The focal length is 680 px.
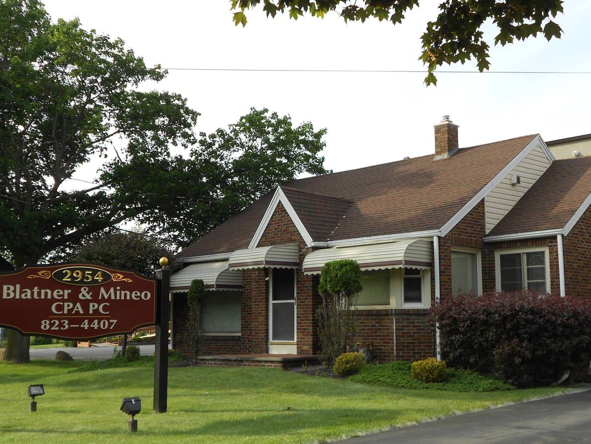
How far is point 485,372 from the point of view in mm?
15971

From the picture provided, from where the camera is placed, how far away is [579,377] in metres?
14.6

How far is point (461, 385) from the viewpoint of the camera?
544 inches

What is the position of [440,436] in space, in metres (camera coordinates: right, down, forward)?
(1.88, 2.77, 8.86)

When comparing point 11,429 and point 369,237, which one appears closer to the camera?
point 11,429

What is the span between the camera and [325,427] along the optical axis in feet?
31.0

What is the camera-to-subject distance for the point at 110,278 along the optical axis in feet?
36.8

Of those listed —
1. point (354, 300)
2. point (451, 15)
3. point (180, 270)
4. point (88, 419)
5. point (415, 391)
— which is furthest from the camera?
point (180, 270)

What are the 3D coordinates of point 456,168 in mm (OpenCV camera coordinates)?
(4846, -1620, 20636)

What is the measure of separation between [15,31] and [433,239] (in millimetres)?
18798

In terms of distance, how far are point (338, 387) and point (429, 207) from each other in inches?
251

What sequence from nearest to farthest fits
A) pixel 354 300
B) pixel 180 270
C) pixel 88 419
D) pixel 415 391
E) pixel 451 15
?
pixel 451 15 < pixel 88 419 < pixel 415 391 < pixel 354 300 < pixel 180 270

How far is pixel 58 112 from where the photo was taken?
25356 millimetres

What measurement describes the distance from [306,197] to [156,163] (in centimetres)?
965

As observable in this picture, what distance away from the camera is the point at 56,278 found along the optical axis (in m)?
10.7

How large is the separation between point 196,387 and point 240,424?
15.8 feet

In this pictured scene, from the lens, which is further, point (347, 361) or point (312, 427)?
point (347, 361)

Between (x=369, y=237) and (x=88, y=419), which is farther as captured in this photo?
(x=369, y=237)

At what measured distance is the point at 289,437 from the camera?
8.77 metres

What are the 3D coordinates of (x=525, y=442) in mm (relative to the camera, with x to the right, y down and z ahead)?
(2813, 2698, 8389)

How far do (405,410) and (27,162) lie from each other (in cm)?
2047

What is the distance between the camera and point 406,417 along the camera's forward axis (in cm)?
1014

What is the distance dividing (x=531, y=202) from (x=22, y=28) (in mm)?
19831
